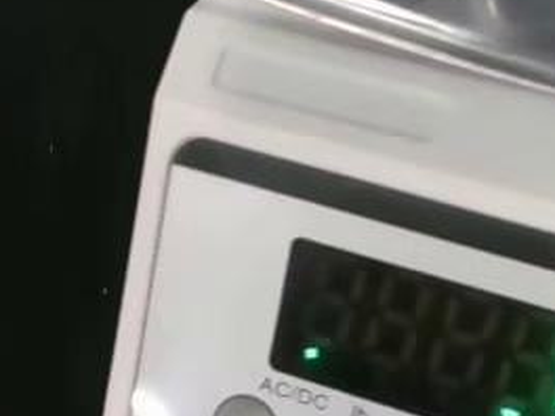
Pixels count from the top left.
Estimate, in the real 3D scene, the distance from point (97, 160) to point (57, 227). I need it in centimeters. Around 1.7 cm.
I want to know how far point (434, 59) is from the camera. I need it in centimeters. Approximately 21.9 cm.
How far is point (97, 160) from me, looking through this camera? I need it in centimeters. Approximately 28.5 cm.
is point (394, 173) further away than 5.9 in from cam yes
